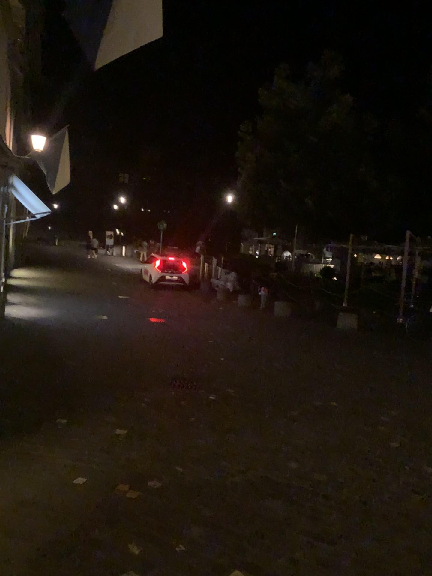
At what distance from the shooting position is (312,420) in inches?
193

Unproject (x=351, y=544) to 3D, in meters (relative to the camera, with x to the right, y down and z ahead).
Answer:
(0.79, 1.53, 2.79)

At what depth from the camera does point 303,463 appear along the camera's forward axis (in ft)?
12.7

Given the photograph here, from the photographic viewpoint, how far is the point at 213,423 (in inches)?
184

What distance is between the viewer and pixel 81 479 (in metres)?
3.32

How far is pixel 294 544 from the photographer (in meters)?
2.74

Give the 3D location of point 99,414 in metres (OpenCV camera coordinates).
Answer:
(-1.13, 1.29, 4.66)

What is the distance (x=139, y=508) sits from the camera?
9.80ft

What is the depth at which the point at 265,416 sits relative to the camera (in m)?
4.96

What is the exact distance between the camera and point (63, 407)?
15.5ft

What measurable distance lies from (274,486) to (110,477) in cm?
117

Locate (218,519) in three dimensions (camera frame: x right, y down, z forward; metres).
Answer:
(0.02, 1.45, 2.93)

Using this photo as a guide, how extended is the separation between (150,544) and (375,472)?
200 centimetres

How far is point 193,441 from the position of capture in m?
4.18
